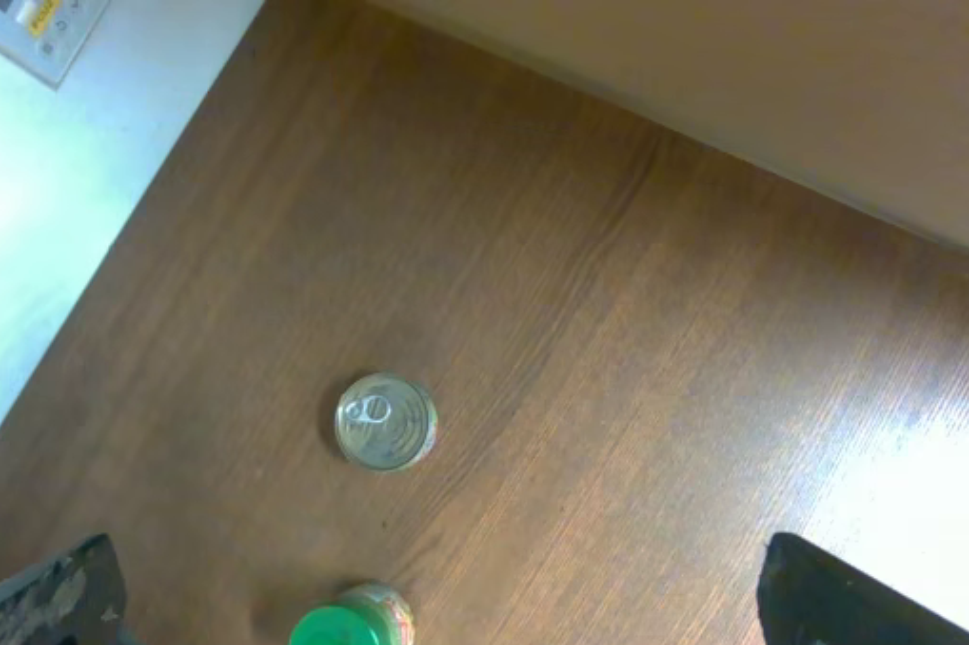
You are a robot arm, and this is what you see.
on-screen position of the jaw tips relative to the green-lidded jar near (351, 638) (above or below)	above
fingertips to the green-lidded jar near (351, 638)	34.8 cm
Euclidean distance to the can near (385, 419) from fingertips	38.3 cm
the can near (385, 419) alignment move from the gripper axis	left: 4.8 cm, down: 18.1 cm
